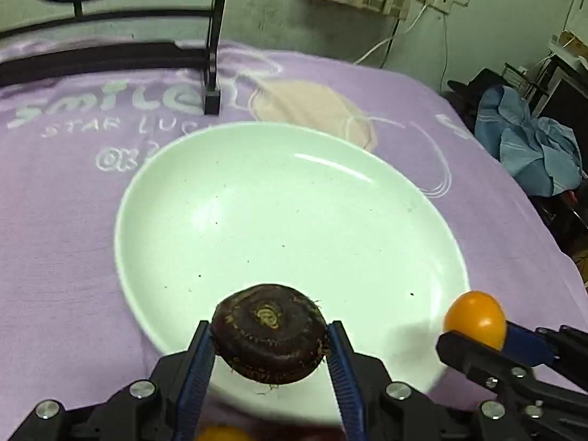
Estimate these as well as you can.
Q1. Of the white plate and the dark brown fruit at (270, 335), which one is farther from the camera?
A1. The white plate

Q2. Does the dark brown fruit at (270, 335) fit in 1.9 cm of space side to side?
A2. No

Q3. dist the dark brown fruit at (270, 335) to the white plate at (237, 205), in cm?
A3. 16.0 cm

